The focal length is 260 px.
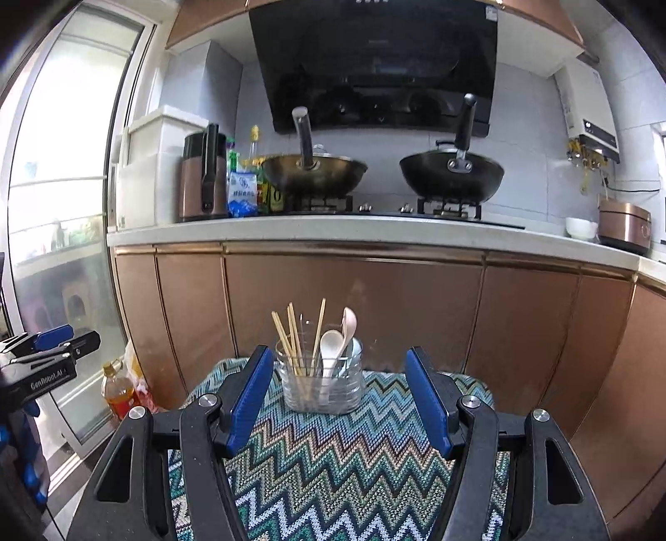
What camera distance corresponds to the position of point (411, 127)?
2.831ft

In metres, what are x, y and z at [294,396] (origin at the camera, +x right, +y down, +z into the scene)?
(-0.079, 0.199, 0.418)

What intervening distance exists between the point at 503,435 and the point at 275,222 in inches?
19.81

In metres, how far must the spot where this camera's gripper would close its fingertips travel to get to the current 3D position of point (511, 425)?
0.089

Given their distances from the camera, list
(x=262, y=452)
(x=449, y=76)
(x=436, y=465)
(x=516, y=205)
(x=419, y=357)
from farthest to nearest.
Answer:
(x=516, y=205) > (x=449, y=76) > (x=262, y=452) > (x=436, y=465) > (x=419, y=357)

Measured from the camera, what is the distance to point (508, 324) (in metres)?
0.477

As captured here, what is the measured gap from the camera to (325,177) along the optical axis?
66.2 cm

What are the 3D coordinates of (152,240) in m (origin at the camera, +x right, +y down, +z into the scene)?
(-0.517, -0.120, 0.570)

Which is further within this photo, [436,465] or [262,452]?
[262,452]

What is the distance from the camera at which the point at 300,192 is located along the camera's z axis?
28.66 inches

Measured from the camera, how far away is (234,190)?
28.27 inches

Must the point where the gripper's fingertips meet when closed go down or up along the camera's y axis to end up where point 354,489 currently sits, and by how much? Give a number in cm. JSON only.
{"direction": "down", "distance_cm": 24.6}

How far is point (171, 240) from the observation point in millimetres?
558

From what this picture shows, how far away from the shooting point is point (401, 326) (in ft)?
1.702

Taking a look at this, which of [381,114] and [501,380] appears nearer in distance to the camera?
[501,380]

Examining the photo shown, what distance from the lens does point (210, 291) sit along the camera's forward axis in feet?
1.901

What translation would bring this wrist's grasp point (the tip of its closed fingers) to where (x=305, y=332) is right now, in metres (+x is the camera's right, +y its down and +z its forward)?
(-0.075, 0.072, 0.428)

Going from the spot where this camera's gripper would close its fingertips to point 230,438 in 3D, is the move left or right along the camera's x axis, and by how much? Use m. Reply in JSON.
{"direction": "left", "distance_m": 0.035}

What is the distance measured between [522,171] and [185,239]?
1.282 m

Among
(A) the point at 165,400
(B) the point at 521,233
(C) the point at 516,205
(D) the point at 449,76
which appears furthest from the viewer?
(C) the point at 516,205

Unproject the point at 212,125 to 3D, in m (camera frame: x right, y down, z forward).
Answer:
(-0.318, -0.395, 0.495)

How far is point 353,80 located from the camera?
0.683 metres

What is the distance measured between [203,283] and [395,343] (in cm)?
47.7

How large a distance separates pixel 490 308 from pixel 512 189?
2.450 feet

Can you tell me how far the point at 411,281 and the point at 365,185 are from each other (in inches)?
25.49

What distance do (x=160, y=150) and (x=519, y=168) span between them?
1.343 meters

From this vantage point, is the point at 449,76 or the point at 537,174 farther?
the point at 537,174
